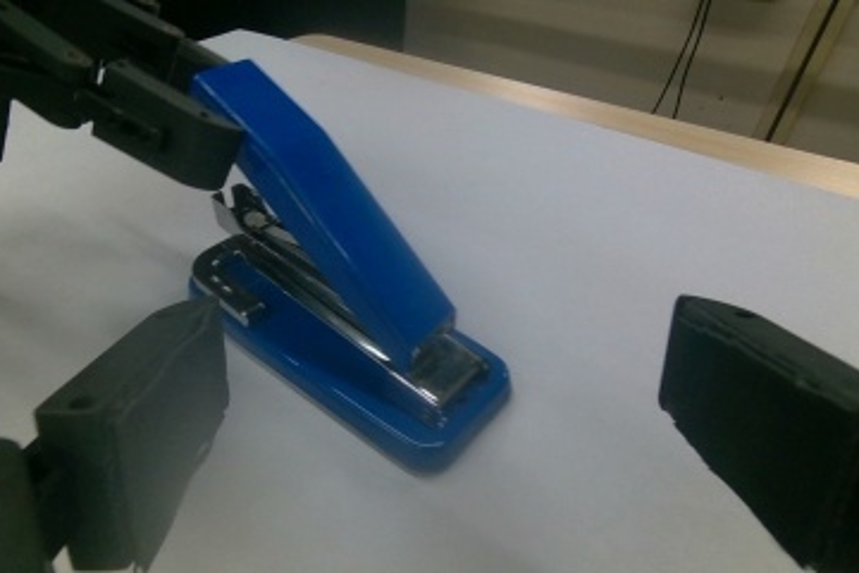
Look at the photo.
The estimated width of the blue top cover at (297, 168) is 28 mm.
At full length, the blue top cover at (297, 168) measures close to 106 mm.
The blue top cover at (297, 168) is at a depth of 156 mm.
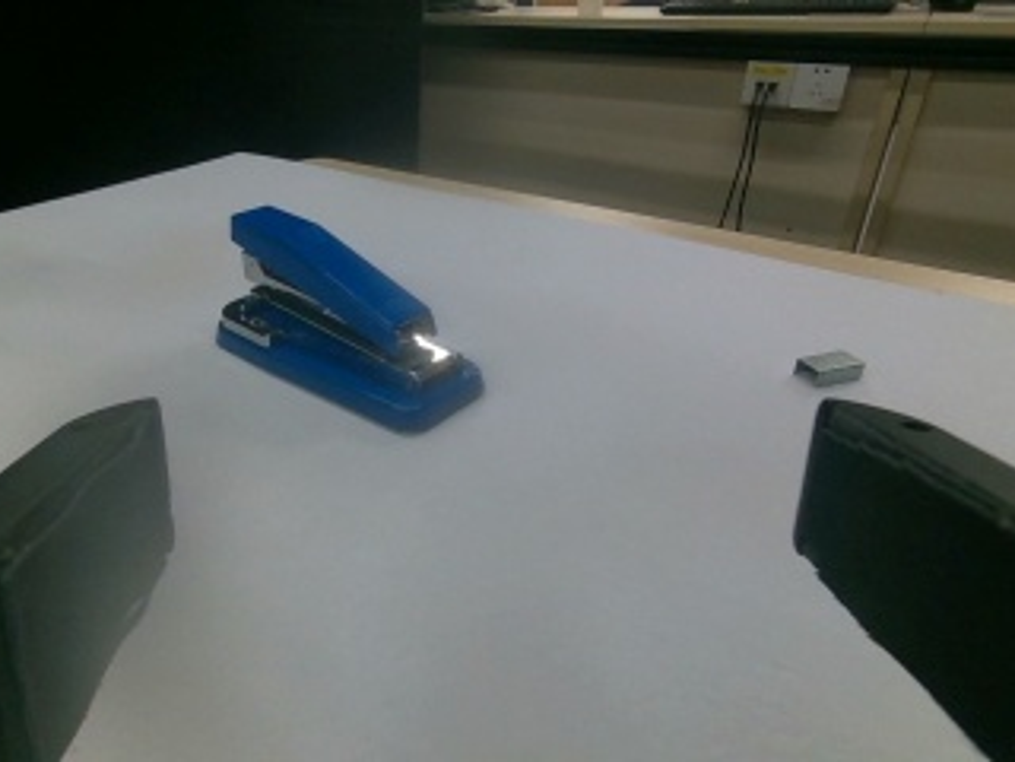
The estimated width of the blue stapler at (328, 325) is 57 mm.
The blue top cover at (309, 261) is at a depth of 290 mm.
